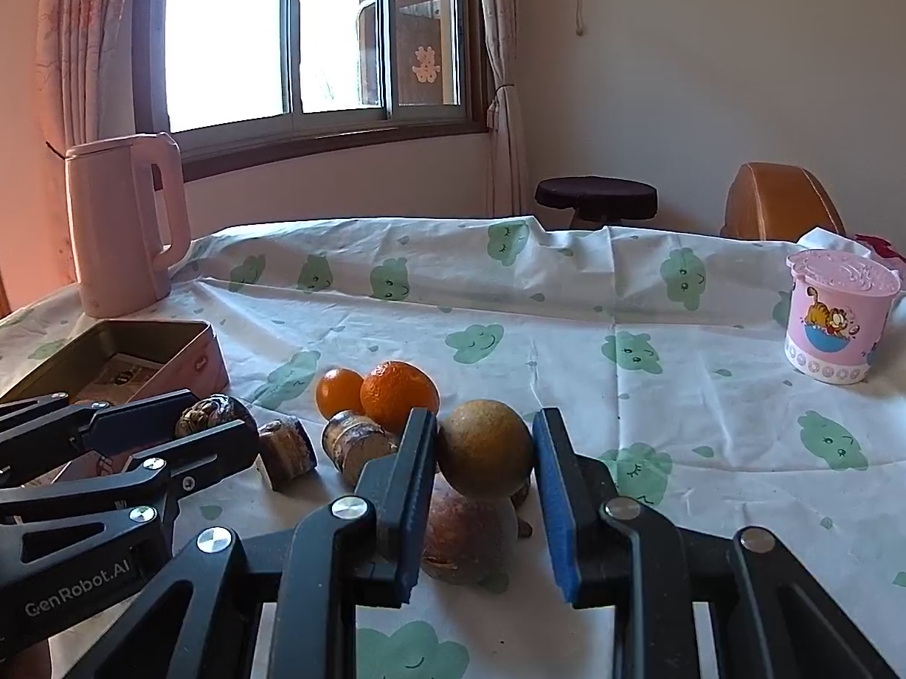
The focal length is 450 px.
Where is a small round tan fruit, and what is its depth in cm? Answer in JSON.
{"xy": [485, 443], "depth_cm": 11.0}
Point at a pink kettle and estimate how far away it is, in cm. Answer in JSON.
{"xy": [120, 253], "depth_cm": 41.5}
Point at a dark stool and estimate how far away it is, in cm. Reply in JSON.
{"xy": [600, 200], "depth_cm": 195.9}
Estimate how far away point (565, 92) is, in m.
2.342
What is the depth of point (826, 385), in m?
0.273
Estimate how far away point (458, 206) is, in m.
2.262
